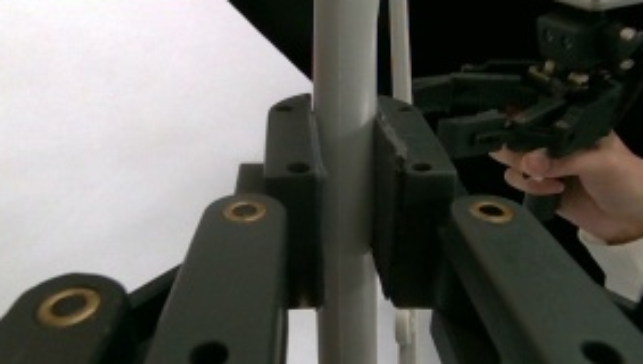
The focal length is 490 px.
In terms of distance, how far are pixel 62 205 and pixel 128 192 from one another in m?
0.047

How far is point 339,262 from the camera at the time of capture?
0.330ft

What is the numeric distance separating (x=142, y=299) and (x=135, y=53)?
44.4cm

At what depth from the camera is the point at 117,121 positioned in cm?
39.0

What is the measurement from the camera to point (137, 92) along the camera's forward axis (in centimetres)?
42.9

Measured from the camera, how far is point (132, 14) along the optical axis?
0.514 meters

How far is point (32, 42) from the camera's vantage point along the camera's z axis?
15.76 inches

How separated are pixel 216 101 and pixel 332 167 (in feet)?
1.337

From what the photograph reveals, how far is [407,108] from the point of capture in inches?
4.32

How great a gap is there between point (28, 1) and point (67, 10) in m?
0.033

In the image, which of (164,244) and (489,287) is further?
(164,244)

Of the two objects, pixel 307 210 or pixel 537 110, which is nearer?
pixel 307 210

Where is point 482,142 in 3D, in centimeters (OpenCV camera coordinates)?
(9.5, -2.3, 29.3)

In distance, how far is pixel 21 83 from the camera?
36.3 cm

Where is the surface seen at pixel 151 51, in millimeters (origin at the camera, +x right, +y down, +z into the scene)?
(-169, -129, 484)

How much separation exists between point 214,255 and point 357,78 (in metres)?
0.052

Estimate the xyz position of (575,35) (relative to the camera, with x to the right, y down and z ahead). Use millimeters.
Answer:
(159, -91, 310)

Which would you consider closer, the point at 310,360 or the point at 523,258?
the point at 523,258

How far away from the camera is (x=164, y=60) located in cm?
48.7

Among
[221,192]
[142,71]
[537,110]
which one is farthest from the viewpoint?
[142,71]

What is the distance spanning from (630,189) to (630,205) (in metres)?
0.015

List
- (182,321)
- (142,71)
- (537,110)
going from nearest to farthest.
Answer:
(182,321)
(537,110)
(142,71)

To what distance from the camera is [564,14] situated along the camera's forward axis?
12.95 inches
